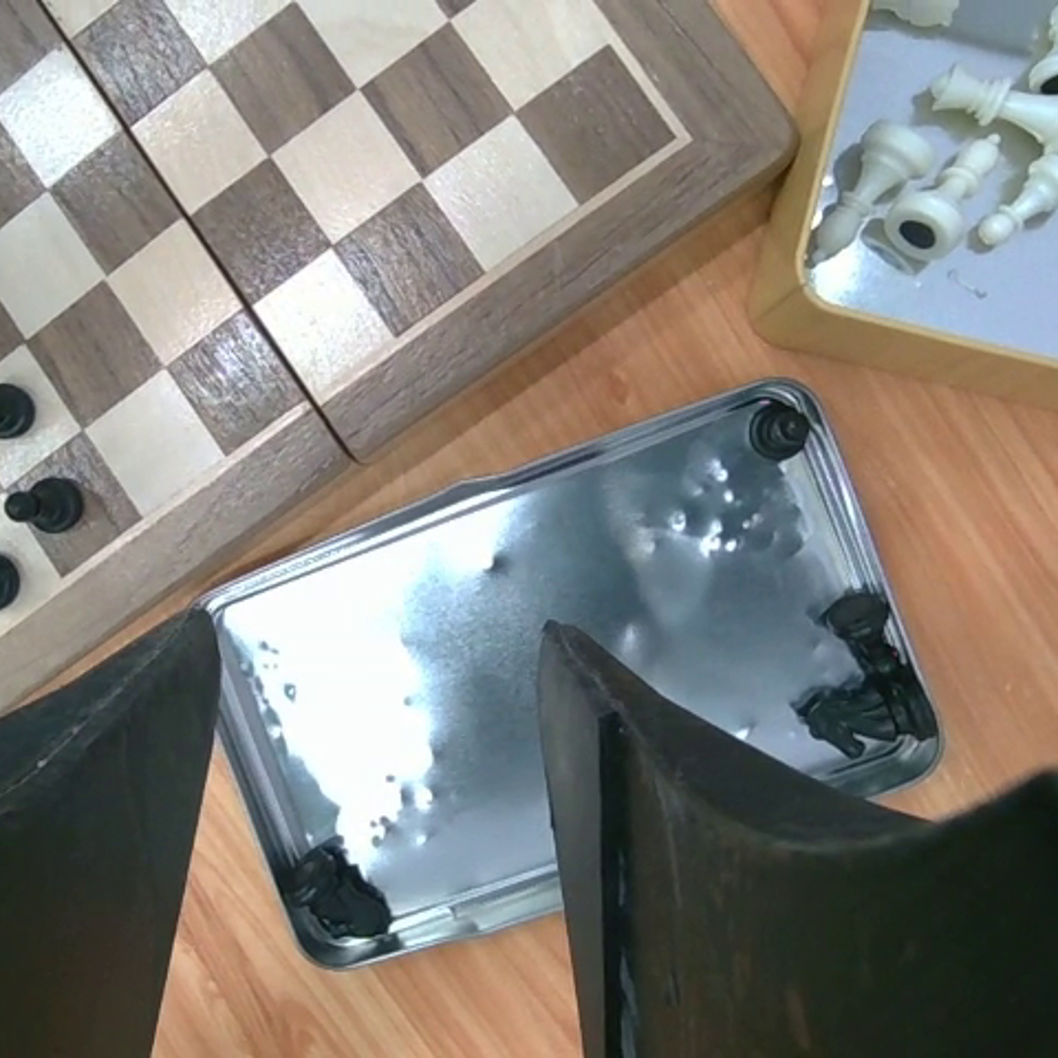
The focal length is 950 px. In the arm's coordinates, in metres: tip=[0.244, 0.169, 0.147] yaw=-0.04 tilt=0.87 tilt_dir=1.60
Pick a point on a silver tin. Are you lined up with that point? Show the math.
Silver tin: pixel (671, 541)
Where the gripper would land if lowered vertically: (435, 581)
Error right in the image ≈ 0.068 m
Error up in the image ≈ 0.012 m
Image right, in the arm's axes = (cos(yaw), sin(yaw)) = (cos(-0.04), sin(-0.04)) = (0.999, -0.040)
Image up, in the arm's axes = (-sin(yaw), cos(yaw)) = (0.040, 0.999)
Move = error right * image right + error up * image up = 0.068 * (0.999, -0.040) + 0.012 * (0.040, 0.999) = (0.068, 0.009) m
Goal = tip + move = (0.244, 0.169) + (0.068, 0.009) = (0.312, 0.178) m
Distance to move = sqrt(0.068^2 + 0.009^2) = 0.069 m
Lined up (within 0.02 m)? 0.069 >= 0.02, so no
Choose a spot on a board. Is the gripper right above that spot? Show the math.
Board: pixel (430, 159)
Where the gripper would land if lowered vertically: (435, 581)
Error right in the image ≈ 0.001 m
Error up in the image ≈ 0.115 m
Image right, in the arm's axes = (cos(yaw), sin(yaw)) = (cos(-0.04), sin(-0.04)) = (0.999, -0.040)
Image up, in the arm's axes = (-sin(yaw), cos(yaw)) = (0.040, 0.999)
Move = error right * image right + error up * image up = 0.001 * (0.999, -0.040) + 0.115 * (0.040, 0.999) = (0.006, 0.115) m
Goal = tip + move = (0.244, 0.169) + (0.006, 0.115) = (0.250, 0.284) m
Distance to move = sqrt(0.006^2 + 0.115^2) = 0.115 m
Lined up (within 0.02 m)? 0.115 >= 0.02, so no
